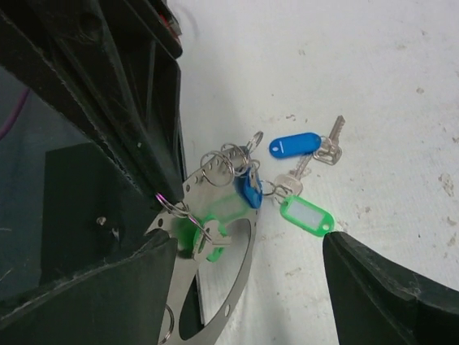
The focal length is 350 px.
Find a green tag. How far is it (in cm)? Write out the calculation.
Pixel: (304, 215)
Opposite edges: (301, 228), (313, 205)
Span in the image = √((313 − 301)² + (228 − 205)²) = 26 px
Physical span ≈ 2.3 cm
Distance = focal length × physical span / span in the image = 350 × 2.3 / 26 = 31.0 cm
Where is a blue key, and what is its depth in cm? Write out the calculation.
Pixel: (299, 144)
Opposite edges: (270, 150), (321, 140)
Span in the image = √((321 − 270)² + (150 − 140)²) = 52 px
Physical span ≈ 4.8 cm
Distance = focal length × physical span / span in the image = 350 × 4.8 / 52 = 32.3 cm
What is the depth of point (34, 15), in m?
0.128
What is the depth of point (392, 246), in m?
0.290
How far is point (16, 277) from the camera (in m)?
0.304
